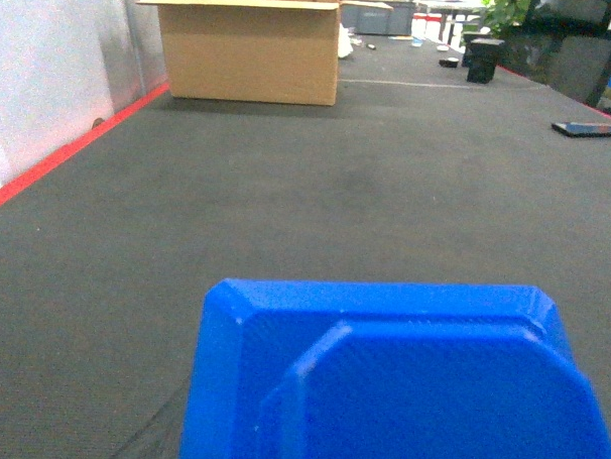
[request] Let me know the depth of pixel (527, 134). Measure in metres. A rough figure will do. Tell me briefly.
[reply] Maybe 0.98 meters.
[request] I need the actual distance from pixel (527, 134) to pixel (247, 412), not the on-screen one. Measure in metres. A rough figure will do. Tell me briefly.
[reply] The distance is about 1.09 meters.
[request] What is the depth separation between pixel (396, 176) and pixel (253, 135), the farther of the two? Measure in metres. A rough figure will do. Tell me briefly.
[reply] About 0.17 meters.
